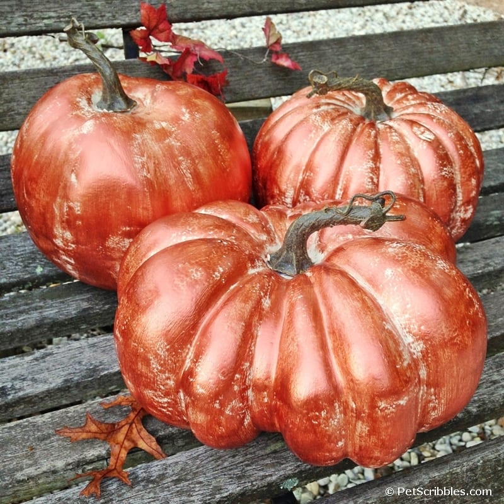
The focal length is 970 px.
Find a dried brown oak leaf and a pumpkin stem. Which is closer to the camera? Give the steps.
Dried brown oak leaf: at (116, 442), depth ≈ 82.7 cm
Pumpkin stem: at (329, 218), depth ≈ 75.0 cm
Depths: 75.0 < 82.7
Closer to the camera: pumpkin stem
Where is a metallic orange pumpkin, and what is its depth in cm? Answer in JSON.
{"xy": [298, 330], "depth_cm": 74.6}
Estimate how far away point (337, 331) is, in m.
0.74
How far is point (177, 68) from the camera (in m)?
1.11
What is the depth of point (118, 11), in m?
1.10
